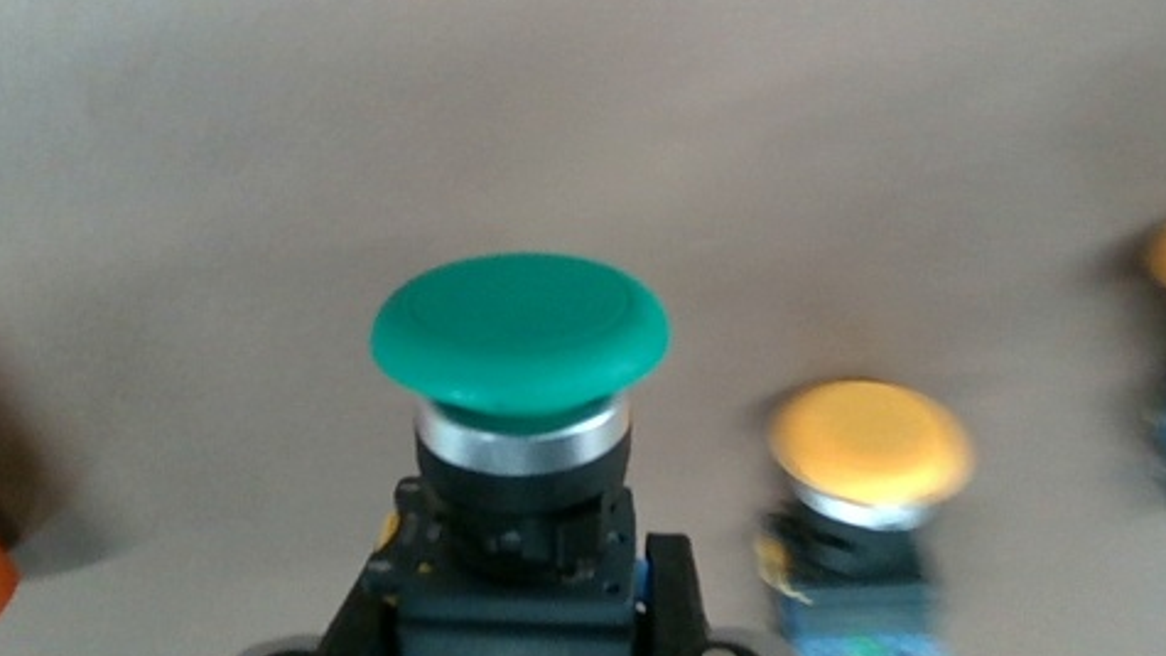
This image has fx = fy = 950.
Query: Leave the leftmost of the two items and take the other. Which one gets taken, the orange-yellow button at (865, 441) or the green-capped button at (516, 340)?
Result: The orange-yellow button
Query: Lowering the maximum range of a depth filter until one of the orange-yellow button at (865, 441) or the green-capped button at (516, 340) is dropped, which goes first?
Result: The orange-yellow button
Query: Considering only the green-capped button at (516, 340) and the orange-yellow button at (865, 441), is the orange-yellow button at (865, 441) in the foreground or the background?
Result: The background
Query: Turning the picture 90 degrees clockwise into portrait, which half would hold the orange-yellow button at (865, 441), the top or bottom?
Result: Bottom
